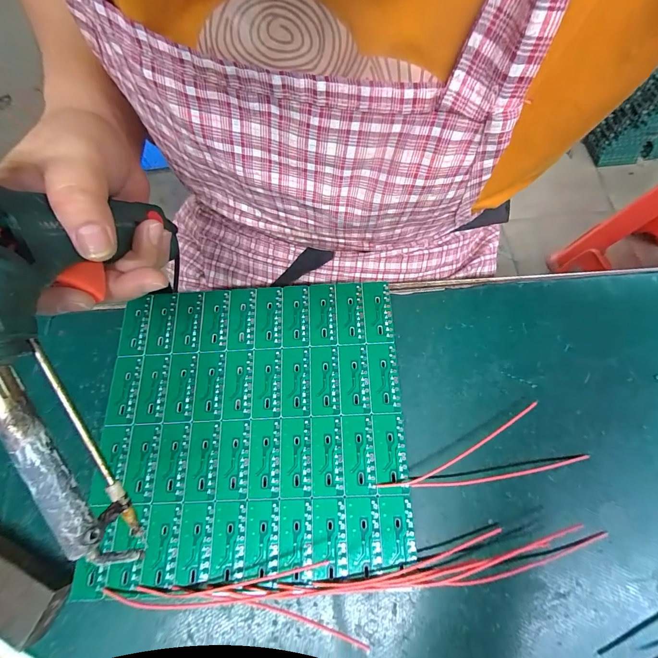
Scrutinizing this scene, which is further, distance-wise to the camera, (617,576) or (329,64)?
(617,576)

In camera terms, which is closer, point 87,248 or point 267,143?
point 87,248

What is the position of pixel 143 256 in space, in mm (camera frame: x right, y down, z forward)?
(-112, -44, 191)

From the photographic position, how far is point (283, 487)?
0.637ft

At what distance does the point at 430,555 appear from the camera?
0.179 m

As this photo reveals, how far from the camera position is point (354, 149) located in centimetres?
17.3

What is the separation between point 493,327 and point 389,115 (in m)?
0.154

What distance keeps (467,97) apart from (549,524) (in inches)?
9.19

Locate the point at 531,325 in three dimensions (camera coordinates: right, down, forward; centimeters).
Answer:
(14.5, -0.2, 22.7)

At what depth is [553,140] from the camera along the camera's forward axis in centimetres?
16.1

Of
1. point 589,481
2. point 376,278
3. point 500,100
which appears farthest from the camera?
point 376,278

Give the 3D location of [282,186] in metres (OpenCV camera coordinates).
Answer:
(-0.029, -0.090, 0.199)

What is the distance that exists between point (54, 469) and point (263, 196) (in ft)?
0.597

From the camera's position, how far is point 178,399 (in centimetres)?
21.5

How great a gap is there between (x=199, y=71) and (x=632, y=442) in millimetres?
324

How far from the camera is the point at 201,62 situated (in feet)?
0.490

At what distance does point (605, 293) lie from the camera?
233 millimetres

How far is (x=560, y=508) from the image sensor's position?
0.190m

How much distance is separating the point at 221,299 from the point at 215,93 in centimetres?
12.6

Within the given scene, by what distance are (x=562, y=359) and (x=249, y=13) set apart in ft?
0.882

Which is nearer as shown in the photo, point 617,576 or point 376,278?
point 617,576

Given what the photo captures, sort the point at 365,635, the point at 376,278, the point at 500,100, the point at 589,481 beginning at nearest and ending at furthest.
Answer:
the point at 500,100
the point at 365,635
the point at 589,481
the point at 376,278

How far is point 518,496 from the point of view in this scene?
0.193 metres
